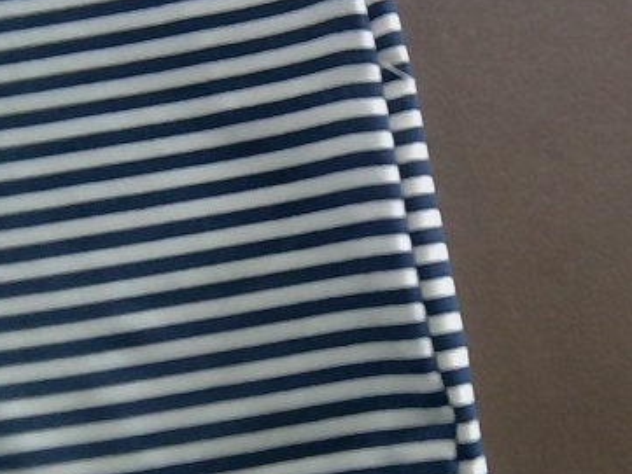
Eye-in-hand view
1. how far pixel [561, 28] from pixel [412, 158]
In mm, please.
40
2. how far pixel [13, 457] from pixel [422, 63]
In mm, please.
108
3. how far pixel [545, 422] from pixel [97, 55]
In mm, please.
113
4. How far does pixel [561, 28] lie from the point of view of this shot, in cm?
15.5
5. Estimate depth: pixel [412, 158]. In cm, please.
15.4
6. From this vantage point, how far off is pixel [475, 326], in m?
0.152
